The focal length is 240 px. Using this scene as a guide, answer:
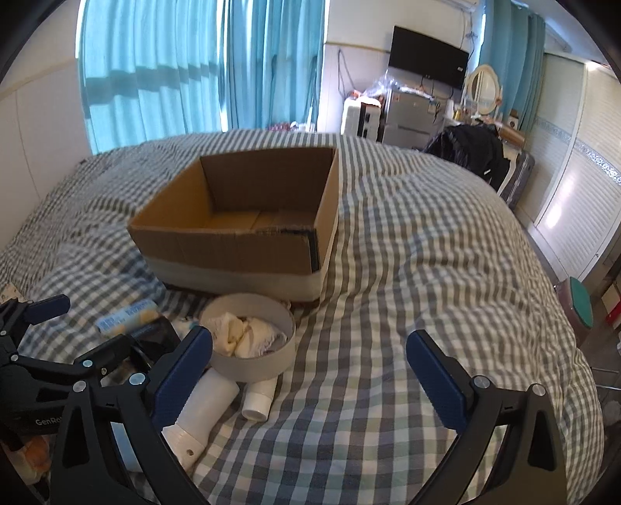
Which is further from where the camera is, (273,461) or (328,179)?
(328,179)

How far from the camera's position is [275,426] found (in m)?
0.133

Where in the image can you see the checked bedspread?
(427, 272)

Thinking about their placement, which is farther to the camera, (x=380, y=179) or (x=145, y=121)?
(x=145, y=121)

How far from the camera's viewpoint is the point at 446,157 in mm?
1077

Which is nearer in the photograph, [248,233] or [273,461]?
[273,461]

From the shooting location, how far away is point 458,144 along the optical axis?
96.9cm

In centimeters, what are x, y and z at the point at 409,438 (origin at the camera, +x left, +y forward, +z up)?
(-6.0, 10.7, -10.7)

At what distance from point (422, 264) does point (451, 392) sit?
251 mm

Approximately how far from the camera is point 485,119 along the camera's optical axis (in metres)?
1.445

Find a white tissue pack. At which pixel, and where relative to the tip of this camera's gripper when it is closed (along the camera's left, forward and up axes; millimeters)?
(128,313), offset (169, 42, -11)

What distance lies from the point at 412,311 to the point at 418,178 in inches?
15.24

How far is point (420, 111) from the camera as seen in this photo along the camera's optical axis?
57.47 inches

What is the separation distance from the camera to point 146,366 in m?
0.146

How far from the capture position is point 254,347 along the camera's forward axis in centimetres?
18.9

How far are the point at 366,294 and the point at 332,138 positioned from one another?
0.474 meters

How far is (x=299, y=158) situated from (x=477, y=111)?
228.6cm

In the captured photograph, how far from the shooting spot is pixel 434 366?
0.249ft

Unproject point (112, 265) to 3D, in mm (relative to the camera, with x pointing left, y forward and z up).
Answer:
(279, 253, -5)

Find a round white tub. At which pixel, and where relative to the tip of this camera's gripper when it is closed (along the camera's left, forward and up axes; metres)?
[248, 342], offset (0.053, 0.061, -0.032)
